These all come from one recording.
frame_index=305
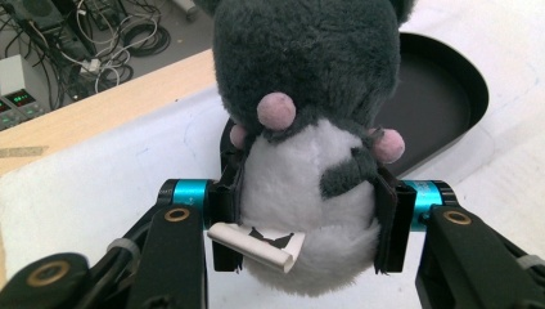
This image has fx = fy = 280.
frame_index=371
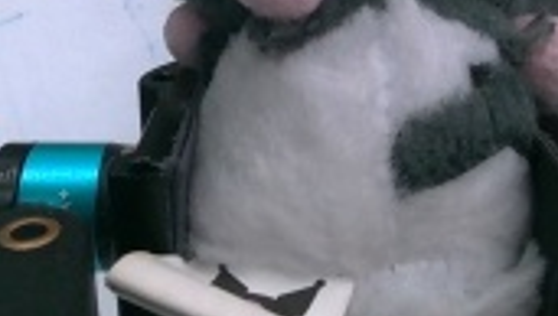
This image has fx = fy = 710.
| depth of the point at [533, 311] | 3.1 inches |
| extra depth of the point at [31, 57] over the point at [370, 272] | 7.2 inches |
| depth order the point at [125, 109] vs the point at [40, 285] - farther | the point at [125, 109] |
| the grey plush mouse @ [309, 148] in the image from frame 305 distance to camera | 2.4 inches |
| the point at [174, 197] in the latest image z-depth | 3.0 inches |
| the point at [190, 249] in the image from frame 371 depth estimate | 3.1 inches |
